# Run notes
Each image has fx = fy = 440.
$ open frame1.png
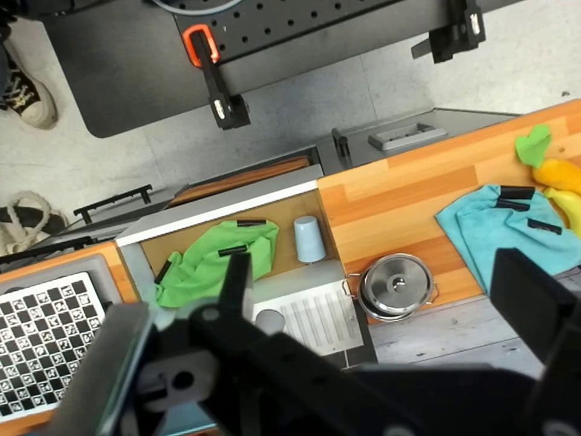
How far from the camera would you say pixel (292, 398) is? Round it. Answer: 3 inches.
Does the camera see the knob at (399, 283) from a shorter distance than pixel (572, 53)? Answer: Yes.
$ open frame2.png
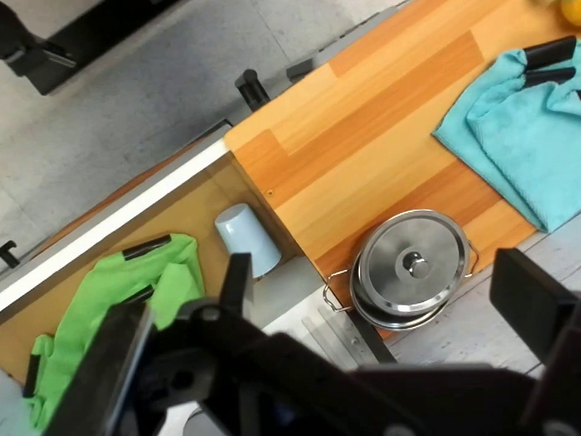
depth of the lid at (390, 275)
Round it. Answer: 15 inches.
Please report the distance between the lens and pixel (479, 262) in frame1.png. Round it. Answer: 25 inches.
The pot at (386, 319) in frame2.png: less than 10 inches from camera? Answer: No.
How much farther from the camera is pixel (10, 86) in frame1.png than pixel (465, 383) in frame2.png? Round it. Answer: 44 inches.
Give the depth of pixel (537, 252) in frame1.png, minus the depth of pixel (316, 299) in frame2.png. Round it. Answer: 8 inches.
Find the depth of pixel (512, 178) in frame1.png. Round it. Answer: 24 inches.
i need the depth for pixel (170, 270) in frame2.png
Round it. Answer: 17 inches.
